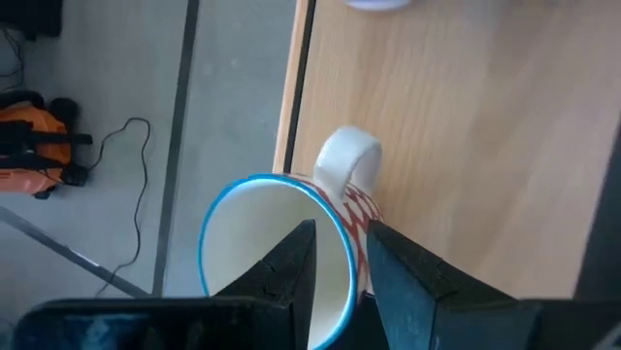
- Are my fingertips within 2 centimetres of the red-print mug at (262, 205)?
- No
